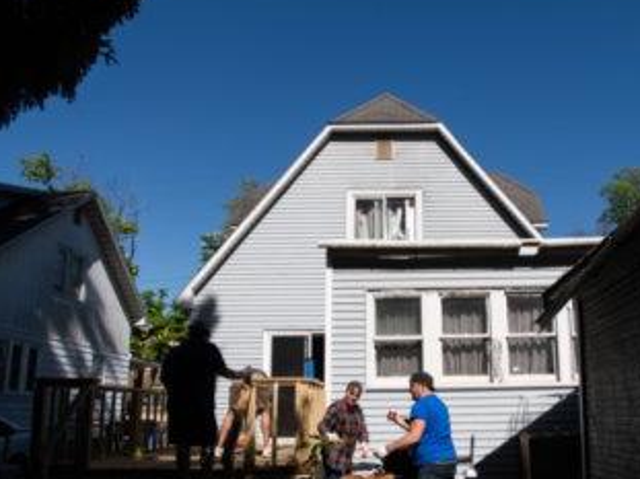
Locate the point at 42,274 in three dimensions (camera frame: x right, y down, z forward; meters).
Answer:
(-7.91, 1.07, 19.05)

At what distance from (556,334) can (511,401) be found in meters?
1.62

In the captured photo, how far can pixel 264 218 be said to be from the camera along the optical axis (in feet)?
56.2

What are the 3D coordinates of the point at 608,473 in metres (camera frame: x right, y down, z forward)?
(3.64, 2.96, 7.08)

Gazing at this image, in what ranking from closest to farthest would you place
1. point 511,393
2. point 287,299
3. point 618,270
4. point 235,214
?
point 618,270, point 511,393, point 287,299, point 235,214

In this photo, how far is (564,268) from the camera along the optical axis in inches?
456

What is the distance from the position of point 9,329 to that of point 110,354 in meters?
6.16

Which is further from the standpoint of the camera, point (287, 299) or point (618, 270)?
point (287, 299)

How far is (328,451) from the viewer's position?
805 cm

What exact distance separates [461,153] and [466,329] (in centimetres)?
635

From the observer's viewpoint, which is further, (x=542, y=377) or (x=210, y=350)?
(x=542, y=377)

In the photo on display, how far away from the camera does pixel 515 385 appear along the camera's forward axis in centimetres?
1122

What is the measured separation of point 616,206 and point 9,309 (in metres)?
55.6

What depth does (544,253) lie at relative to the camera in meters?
11.6

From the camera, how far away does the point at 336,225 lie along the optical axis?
55.1 feet

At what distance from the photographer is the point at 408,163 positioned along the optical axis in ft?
55.4

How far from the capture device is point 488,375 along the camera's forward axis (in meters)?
11.4

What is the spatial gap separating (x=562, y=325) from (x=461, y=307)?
2024mm

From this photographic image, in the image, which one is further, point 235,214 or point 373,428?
point 235,214

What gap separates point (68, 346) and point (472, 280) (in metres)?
14.2

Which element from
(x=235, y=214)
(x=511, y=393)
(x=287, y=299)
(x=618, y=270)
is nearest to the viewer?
(x=618, y=270)

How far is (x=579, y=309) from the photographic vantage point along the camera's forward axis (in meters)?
8.67

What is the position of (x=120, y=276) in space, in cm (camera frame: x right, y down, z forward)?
(-725, 143, 2393)
